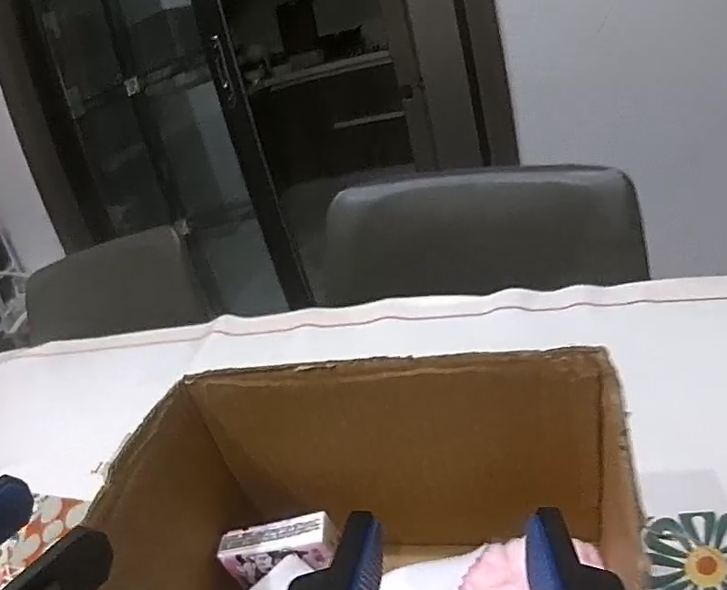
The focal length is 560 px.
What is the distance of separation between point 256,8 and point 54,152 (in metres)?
2.139

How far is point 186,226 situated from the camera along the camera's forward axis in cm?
176.7

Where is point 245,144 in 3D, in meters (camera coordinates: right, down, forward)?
(-0.343, -0.434, 1.548)

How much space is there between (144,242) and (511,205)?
498 mm

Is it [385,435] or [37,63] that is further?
[37,63]

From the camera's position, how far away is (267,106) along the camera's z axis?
3.364 m

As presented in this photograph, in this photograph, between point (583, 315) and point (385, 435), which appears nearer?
point (385, 435)

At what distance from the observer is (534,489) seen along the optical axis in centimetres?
27.3

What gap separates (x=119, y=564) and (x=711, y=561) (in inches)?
12.72

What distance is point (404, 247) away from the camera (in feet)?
2.068

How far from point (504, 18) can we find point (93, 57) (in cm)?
123.7

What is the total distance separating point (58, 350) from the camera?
2.604ft

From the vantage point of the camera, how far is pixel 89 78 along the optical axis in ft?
5.165

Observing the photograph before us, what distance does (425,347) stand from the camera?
52.2 cm

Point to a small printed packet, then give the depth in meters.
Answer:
(275, 553), 0.282 meters

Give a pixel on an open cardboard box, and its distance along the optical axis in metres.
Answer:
(406, 424), 0.273 metres

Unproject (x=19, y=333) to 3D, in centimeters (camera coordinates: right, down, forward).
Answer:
(-126.7, 9.0, 177.7)

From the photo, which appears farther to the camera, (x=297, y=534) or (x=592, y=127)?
(x=592, y=127)

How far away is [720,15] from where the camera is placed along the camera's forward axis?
951 mm
